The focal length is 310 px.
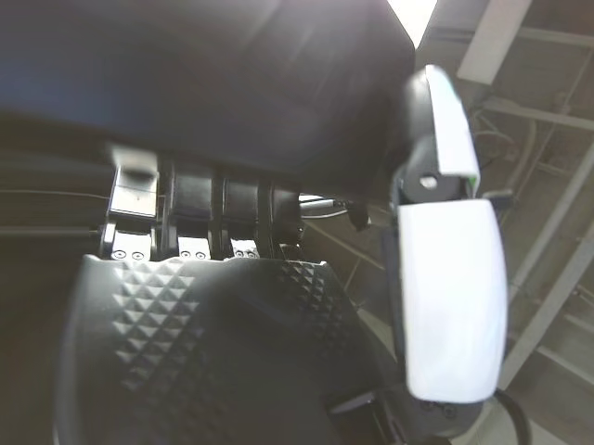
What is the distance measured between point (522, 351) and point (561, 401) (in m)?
0.455

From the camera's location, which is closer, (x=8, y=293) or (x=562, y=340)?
(x=8, y=293)

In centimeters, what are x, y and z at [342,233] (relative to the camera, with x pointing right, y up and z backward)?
(35.4, 11.2, -302.8)

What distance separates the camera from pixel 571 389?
2.013 meters

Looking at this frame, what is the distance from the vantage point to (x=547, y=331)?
2034 mm

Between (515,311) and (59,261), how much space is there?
2464mm

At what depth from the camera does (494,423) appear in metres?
2.224

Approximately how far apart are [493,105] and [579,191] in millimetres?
811

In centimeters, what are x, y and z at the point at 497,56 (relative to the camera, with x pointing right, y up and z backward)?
(105.7, 104.4, -166.2)

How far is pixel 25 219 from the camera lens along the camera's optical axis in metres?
0.437

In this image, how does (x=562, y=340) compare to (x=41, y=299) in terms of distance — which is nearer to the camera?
(x=41, y=299)

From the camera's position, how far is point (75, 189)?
0.489 metres

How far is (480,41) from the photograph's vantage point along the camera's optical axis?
1682 mm

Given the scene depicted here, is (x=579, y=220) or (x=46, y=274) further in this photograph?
(x=579, y=220)

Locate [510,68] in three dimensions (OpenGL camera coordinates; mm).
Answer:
(1377, 1192, -2027)

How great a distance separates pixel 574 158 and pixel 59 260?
103.08 inches

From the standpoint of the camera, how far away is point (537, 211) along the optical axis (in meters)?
2.031

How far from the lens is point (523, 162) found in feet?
6.827

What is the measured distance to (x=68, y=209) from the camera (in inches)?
18.86

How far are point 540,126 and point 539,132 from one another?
0.036 m

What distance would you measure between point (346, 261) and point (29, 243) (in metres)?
2.702
